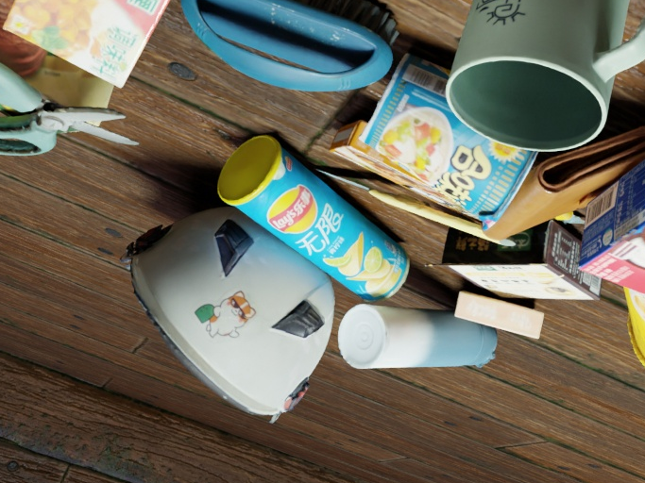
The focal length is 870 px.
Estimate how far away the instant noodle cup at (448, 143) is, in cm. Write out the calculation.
Edges: (383, 92), (519, 186)
Actual size across the line of sight: about 11.6 cm
Apparent size = sqrt((519 - 383)^2 + (186 - 92)^2) = 165 px
Distance from the camera = focal length * actual size / apparent size = 870 * 11.6 / 165 = 61.2 cm
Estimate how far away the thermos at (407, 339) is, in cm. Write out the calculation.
Edges: (337, 335), (497, 335)
Actual size across the line of sight: about 17.4 cm
Apparent size = 497 - 337 = 160 px
Distance from the camera = focal length * actual size / apparent size = 870 * 17.4 / 160 = 94.6 cm
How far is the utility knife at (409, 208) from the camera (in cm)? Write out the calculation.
Edges: (318, 170), (520, 244)
Actual size across the line of sight: about 19.0 cm
Apparent size = sqrt((520 - 318)^2 + (244 - 170)^2) = 215 px
Distance from the camera = focal length * actual size / apparent size = 870 * 19.0 / 215 = 76.9 cm
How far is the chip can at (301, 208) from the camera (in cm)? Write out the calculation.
Edges: (231, 154), (395, 293)
Actual size across the line of sight: about 20.7 cm
Apparent size = sqrt((395 - 231)^2 + (293 - 154)^2) = 215 px
Distance from the camera = focal length * actual size / apparent size = 870 * 20.7 / 215 = 83.8 cm
